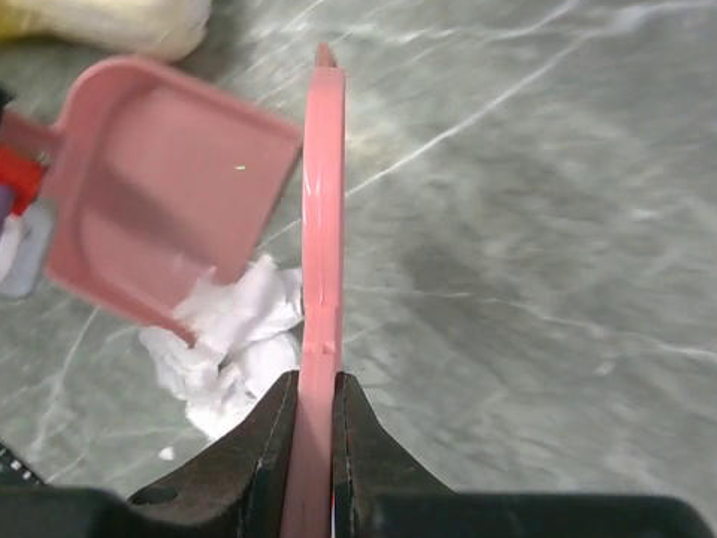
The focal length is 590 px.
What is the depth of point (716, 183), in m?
0.30
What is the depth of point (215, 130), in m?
0.35
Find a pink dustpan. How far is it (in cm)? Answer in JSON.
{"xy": [168, 175], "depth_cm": 35.8}
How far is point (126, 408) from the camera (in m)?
0.37
